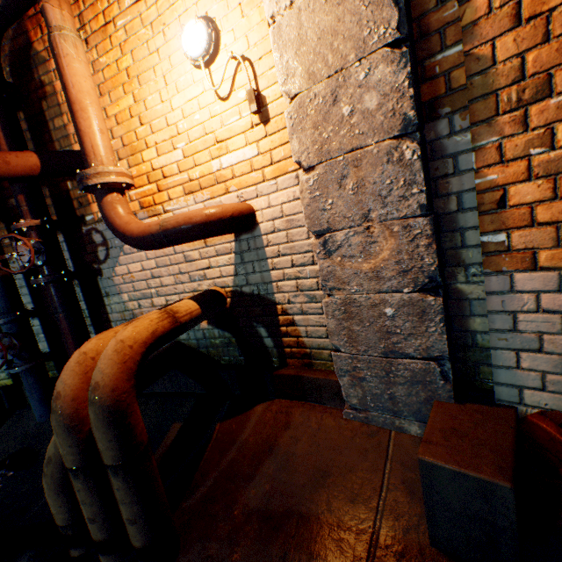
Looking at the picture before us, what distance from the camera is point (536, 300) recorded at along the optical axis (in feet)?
3.99

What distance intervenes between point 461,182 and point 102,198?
7.83ft

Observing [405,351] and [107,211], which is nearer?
[405,351]

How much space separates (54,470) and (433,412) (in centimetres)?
217

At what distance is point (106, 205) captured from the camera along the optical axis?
7.07 ft

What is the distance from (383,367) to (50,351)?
359 cm

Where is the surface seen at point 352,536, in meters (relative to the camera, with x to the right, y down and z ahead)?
(0.36, 1.30, 1.43)

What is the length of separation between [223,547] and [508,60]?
2.67m

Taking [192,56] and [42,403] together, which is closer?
[192,56]

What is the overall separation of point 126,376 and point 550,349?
199 cm

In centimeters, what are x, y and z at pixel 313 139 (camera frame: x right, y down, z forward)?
(18, -79, 156)

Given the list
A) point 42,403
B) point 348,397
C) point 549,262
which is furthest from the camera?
point 42,403

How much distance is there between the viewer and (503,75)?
1106mm

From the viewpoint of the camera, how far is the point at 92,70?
2.43 metres

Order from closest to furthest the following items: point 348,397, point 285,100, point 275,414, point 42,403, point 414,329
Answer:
point 414,329 → point 285,100 → point 348,397 → point 275,414 → point 42,403

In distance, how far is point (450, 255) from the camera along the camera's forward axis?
1479mm

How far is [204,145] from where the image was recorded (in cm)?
218

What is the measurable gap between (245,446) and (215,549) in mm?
585

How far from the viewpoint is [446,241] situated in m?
1.47

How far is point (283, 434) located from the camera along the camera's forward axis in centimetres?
202

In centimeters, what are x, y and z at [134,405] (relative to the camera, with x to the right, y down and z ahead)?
(-76, 65, 146)

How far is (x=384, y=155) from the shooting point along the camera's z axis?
137cm
